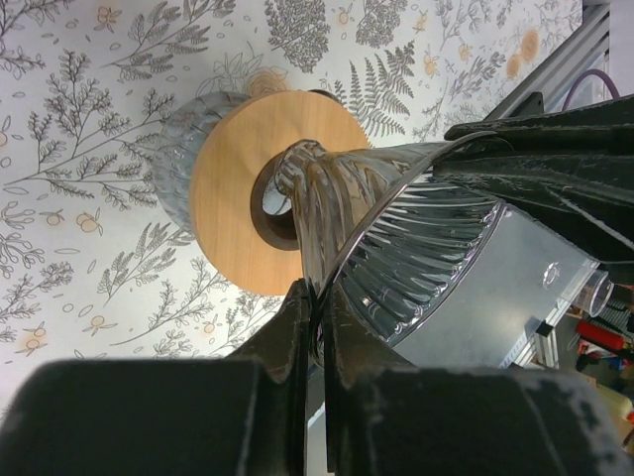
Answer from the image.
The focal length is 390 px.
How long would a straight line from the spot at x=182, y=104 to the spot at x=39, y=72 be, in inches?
My estimate is 3.3 in.

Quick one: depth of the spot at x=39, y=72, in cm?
22.2 cm from the camera.

